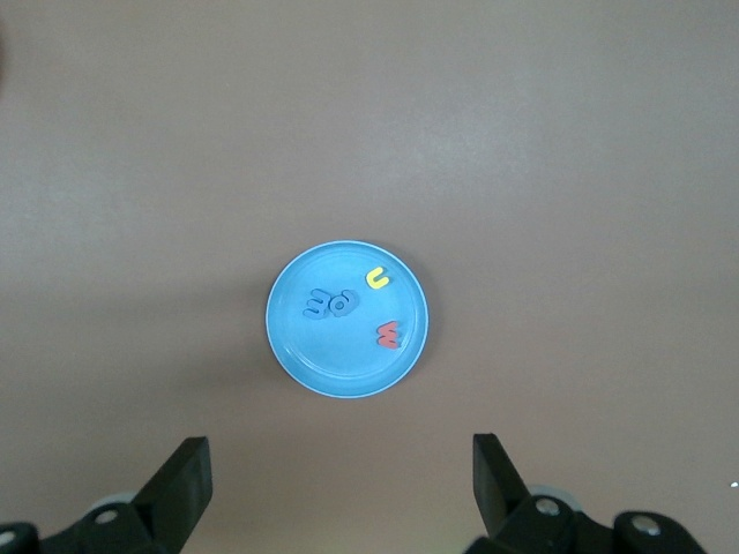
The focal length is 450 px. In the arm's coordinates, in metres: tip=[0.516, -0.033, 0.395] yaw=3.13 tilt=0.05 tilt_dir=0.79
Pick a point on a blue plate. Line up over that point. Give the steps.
Blue plate: at (306, 345)
Where the gripper would land: (371, 278)
Offset right in the image ≈ -0.084 m
Offset up in the image ≈ -0.087 m
Image right, in the arm's axes = (cos(yaw), sin(yaw)) = (cos(3.13), sin(3.13)) = (-1.000, 0.012)
Image up, in the arm's axes = (-sin(yaw), cos(yaw)) = (-0.012, -1.000)
Move = offset right × image right + offset up × image up = -0.084 × (-1.000, 0.012) + (-0.087) × (-0.012, -1.000) = (0.085, 0.086) m
Target = tip + move = (0.516, -0.033) + (0.085, 0.086) = (0.601, 0.053) m
Length of the move = √(0.085² + 0.086²) = 0.121 m
Lined up to begin with (within 0.02 m)? 0.121 ≥ 0.02, so no
